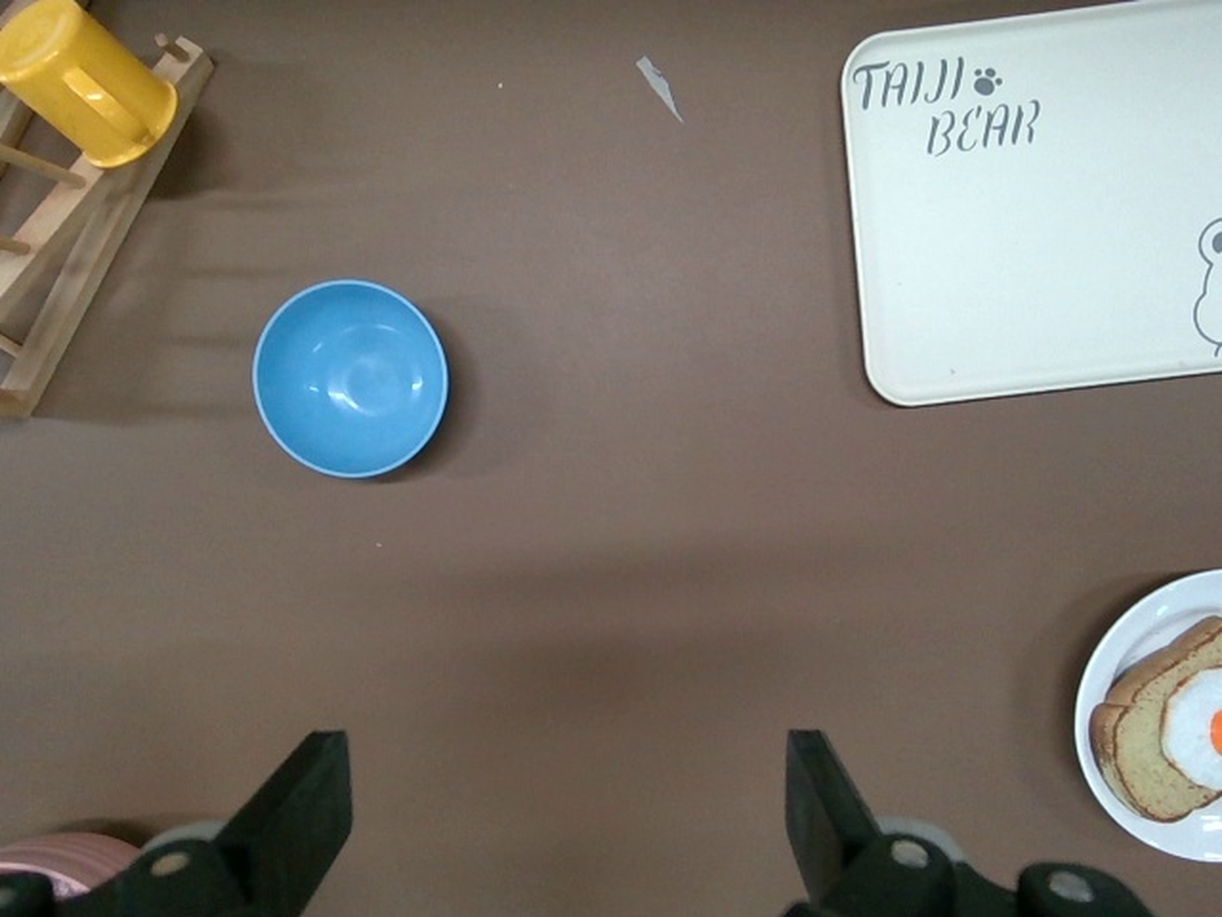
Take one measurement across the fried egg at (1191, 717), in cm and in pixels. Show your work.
Physical span: about 7.6 cm
Edges: (1191, 677), (1191, 780)
Apparent span = 780 - 677 = 103 px
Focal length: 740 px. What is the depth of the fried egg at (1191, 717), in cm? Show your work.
Distance = focal length * physical span / apparent span = 740 * 7.6 / 103 = 54.6 cm
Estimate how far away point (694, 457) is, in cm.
55.8
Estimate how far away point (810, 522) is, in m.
0.561
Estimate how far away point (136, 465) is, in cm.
56.7
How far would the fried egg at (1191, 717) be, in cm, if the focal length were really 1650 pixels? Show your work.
Distance = focal length * physical span / apparent span = 1650 * 7.6 / 103 = 121.7 cm
